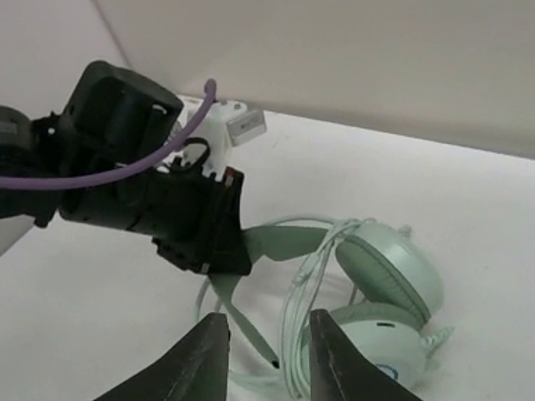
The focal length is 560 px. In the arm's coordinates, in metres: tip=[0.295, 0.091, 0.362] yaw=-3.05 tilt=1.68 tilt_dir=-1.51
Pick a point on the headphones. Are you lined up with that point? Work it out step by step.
Headphones: at (400, 284)
Where the gripper would land if it went straight down: below the image
Offset right in the image ≈ 0.029 m
Offset up in the image ≈ 0.215 m
Image right, in the arm's axes = (cos(yaw), sin(yaw)) = (cos(-3.05), sin(-3.05)) = (-0.996, -0.091)
Image up, in the arm's axes = (-sin(yaw), cos(yaw)) = (0.091, -0.996)
Move = offset right × image right + offset up × image up = 0.029 × (-0.996, -0.091) + 0.215 × (0.091, -0.996) = (-0.009, -0.217) m
New position = tip + move = (0.295, 0.091) + (-0.009, -0.217) = (0.286, -0.126) m
Length of the move = √((-0.009)² + (-0.217)²) = 0.217 m
Lined up (within 0.02 m)? 0.217 ≥ 0.02, so no
